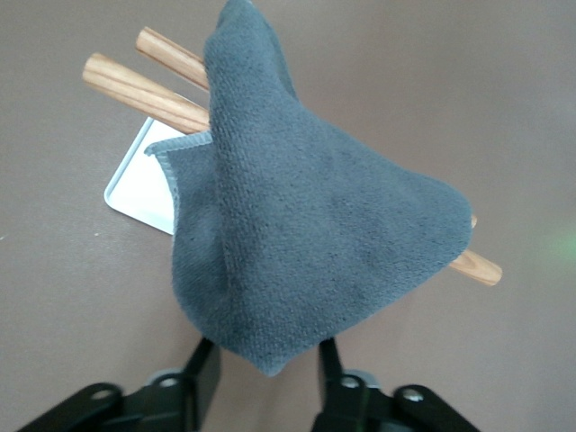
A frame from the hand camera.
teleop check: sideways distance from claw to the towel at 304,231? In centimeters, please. Something like 1.5 cm right.
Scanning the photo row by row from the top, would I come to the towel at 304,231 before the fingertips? Yes.
